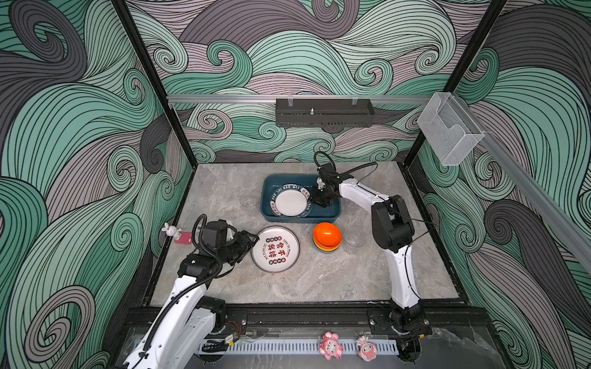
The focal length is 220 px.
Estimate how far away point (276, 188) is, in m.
1.098
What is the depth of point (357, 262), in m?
0.890
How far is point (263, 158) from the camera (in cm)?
126.3
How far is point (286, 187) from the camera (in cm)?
110.0
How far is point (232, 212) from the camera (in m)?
1.036
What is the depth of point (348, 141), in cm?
119.6
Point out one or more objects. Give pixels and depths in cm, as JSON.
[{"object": "orange top bowl", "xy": [326, 235], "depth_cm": 91.7}, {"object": "clear glass near bowls", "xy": [354, 240], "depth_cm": 93.9}, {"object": "yellow middle bowl", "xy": [320, 248], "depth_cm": 86.7}, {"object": "clear glass", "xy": [247, 199], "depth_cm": 104.8}]
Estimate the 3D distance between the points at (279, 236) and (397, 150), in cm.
81.2
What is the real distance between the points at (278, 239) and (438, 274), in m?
0.637
